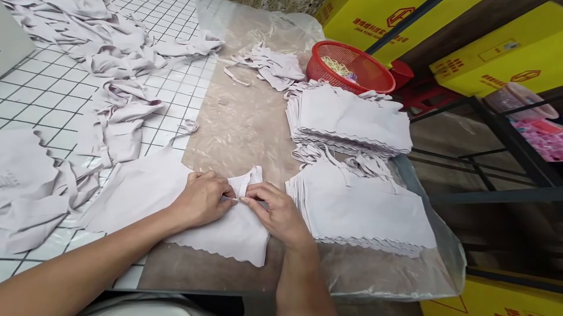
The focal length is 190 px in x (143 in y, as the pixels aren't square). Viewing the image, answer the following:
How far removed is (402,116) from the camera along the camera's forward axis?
1.946ft

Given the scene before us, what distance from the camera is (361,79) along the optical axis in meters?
0.830

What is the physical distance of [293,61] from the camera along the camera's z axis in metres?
0.612

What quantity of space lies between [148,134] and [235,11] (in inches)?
29.55

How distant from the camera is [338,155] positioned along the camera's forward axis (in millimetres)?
565

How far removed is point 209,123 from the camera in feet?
1.285

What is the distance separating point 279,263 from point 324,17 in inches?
71.79

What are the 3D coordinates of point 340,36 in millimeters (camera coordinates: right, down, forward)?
(409, -1143, 1359)

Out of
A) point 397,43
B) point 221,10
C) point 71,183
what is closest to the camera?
point 71,183

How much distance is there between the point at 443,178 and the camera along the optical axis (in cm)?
233.4

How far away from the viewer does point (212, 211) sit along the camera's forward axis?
0.266 meters

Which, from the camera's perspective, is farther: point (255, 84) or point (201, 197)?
point (255, 84)

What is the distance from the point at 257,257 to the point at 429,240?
37.2cm

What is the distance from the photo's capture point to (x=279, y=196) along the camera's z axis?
1.041 feet

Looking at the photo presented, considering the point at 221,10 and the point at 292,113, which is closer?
the point at 292,113

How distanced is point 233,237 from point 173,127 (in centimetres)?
29.3

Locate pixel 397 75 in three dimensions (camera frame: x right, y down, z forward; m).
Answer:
(0.994, -0.999, 1.898)

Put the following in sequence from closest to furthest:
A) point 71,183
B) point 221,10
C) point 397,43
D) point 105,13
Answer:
1. point 71,183
2. point 105,13
3. point 221,10
4. point 397,43

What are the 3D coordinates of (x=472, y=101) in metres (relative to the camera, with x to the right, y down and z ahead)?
(1.114, -0.477, 1.434)

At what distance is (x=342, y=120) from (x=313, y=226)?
1.017 feet

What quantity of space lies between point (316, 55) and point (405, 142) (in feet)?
1.326

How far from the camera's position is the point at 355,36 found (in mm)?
1340

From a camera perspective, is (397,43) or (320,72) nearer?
(320,72)
